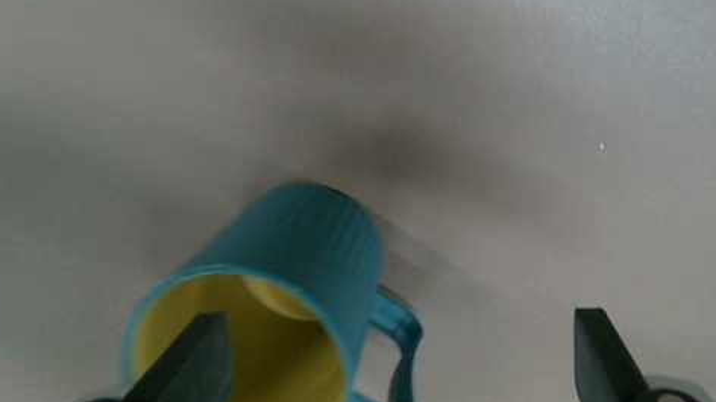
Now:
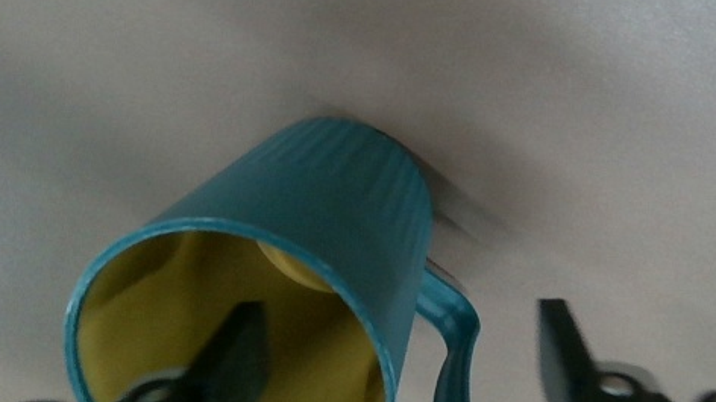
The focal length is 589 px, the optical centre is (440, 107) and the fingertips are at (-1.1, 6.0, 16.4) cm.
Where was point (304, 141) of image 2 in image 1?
[281, 204]
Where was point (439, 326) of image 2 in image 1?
[392, 336]
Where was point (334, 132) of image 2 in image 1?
[303, 194]
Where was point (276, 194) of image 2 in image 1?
[264, 245]
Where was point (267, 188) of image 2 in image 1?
[257, 242]
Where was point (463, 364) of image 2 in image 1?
[410, 360]
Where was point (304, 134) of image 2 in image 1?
[281, 198]
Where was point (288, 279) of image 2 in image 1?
[271, 311]
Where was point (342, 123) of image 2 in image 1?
[308, 187]
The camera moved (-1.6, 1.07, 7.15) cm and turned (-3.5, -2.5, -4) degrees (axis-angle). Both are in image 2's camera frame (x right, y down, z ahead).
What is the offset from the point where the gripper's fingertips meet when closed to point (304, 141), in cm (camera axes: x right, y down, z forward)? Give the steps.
In image 1: (281, 204)
Lens distortion: small, but the parallax is too slight for a reliable depth
Estimated depth ≈ 18.6 cm
Right of the camera = (x − centre x) × depth / focal length = (304 − 440) × 18.6 / 589 = -4.3 cm
Down from the camera = (y − centre y) × depth / focal length = (141 − 107) × 18.6 / 589 = 1.1 cm
From the fingertips = (right, down, depth) − fingertips = (-4.3, 1.1, 18.6) − (-1.1, 6.0, 16.4) = (-3.2, -4.9, 2.2) cm
Between the fingers? no
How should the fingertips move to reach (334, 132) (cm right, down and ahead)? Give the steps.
In image 1: (303, 194)
Lens distortion: small, but the parallax is too slight for a reliable depth
Estimated depth ≈ 19.5 cm
Right of the camera = (x − centre x) × depth / focal length = (334 − 440) × 19.5 / 589 = -3.5 cm
Down from the camera = (y − centre y) × depth / focal length = (132 − 107) × 19.5 / 589 = 0.8 cm
From the fingertips = (right, down, depth) − fingertips = (-3.5, 0.8, 19.5) − (-1.1, 6.0, 16.4) = (-2.4, -5.2, 3.1) cm
Between the fingers? no
